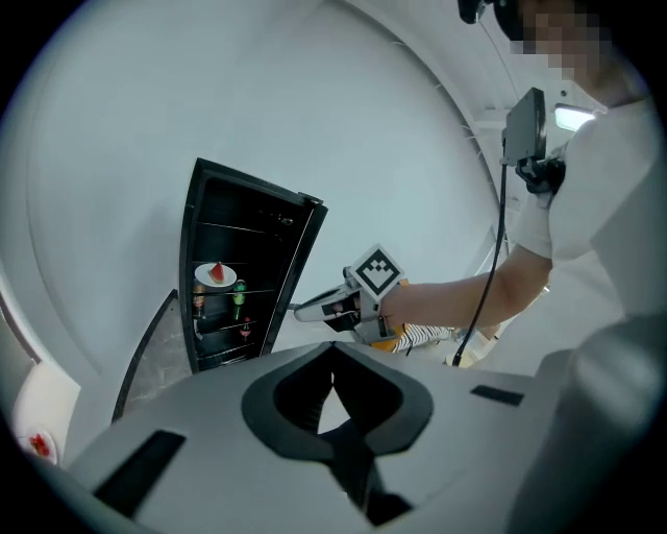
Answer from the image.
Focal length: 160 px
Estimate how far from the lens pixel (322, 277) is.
1.443 meters

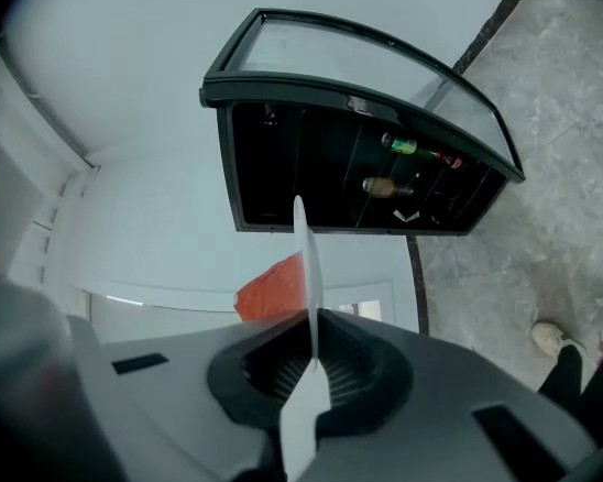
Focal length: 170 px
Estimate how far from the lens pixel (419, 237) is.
0.932 meters

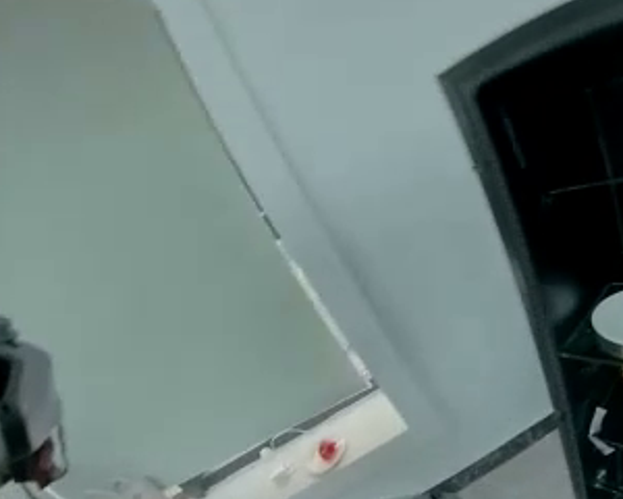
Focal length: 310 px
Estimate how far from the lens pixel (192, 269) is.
0.928 meters

